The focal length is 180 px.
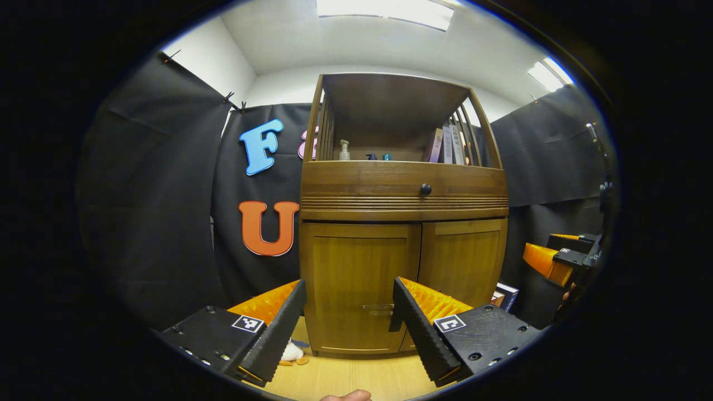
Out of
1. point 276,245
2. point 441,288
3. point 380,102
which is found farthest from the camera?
point 276,245

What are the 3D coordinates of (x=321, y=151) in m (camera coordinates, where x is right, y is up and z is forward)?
(-0.112, 0.186, 0.545)

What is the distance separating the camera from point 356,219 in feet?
1.161

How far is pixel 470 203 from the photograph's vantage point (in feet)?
1.156

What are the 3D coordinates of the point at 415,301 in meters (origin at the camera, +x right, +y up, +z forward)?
(0.041, -0.077, 0.100)

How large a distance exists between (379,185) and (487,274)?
1.267 feet

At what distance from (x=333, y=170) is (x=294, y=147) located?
574 millimetres

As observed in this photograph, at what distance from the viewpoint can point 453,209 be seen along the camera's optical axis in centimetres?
35.3

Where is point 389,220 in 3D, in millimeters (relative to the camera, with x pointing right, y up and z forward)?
(67, -41, 354)

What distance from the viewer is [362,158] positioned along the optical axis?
78.7cm

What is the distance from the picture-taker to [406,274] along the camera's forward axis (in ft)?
1.152

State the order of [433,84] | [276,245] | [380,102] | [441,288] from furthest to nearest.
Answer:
[276,245], [380,102], [433,84], [441,288]

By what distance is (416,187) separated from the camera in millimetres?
366

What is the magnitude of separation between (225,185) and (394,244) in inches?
31.75

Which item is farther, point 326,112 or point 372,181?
point 326,112

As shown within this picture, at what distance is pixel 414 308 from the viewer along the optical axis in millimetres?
91

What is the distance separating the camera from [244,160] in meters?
0.753

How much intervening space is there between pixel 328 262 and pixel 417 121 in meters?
0.785

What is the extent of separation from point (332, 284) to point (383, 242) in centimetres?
15.5

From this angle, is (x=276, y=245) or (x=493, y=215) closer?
(x=493, y=215)

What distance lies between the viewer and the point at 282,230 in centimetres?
74.3

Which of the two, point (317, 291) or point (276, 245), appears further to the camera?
point (276, 245)

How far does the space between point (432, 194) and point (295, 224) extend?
1.964 feet
